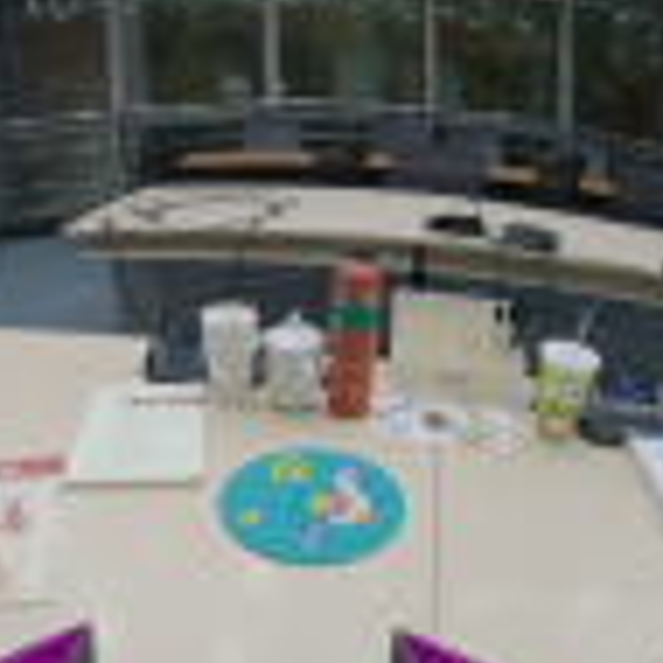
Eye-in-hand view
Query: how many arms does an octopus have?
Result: an octopus has eight arms.
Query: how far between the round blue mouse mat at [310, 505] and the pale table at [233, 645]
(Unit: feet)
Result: 0.7
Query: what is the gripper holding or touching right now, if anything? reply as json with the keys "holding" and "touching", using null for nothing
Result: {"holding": null, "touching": null}
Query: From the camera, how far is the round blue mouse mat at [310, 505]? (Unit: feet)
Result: 2.3
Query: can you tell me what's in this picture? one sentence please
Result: a blurry view of a meeting room with pale tables, where the nearest one has cups, a bottle, papers and a round mat on it, and there are chairs and big windows behind.
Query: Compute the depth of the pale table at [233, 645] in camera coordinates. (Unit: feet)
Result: 1.6
